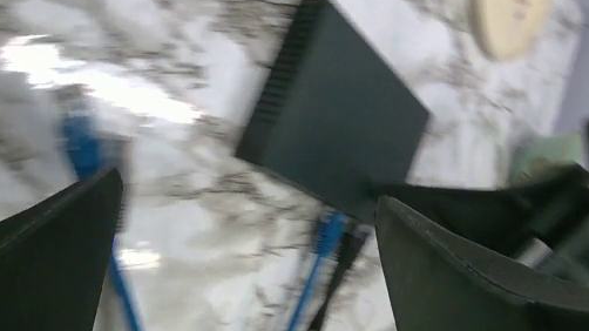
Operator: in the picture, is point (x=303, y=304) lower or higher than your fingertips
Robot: Point (x=303, y=304) is lower in the picture.
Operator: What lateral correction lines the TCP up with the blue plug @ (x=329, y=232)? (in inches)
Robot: It's 1.9 inches right.
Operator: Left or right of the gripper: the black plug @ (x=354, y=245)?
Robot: Easy: right.
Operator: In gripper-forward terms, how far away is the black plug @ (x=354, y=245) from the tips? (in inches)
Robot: 3.1 inches forward.
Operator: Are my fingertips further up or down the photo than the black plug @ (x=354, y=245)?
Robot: In the photo, the fingertips appear further up.
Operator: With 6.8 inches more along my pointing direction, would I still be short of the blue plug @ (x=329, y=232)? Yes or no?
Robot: No.
